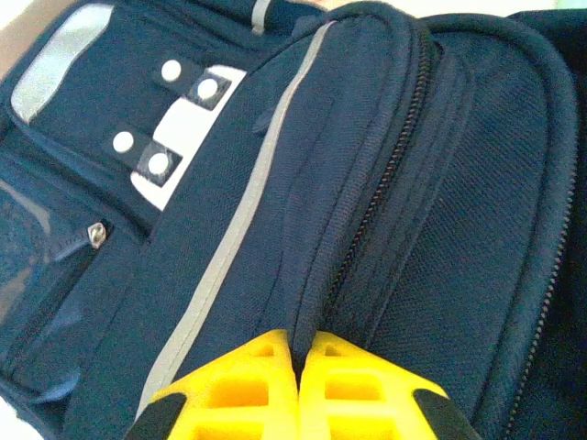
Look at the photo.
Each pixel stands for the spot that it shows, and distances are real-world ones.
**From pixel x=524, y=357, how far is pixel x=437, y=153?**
50 millimeters.

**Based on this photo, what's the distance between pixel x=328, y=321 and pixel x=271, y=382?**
24 millimeters.

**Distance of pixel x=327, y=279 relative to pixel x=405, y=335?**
27 millimeters.

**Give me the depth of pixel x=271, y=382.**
67 millimeters.

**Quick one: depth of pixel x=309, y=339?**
76 millimeters.

